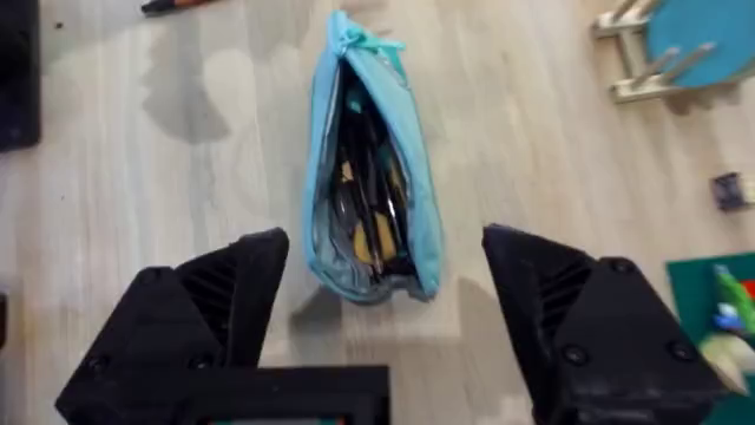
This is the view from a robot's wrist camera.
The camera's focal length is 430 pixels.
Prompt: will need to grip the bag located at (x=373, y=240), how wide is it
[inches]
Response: 3.3 inches

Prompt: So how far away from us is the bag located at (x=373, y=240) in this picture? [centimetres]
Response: 34.1 centimetres

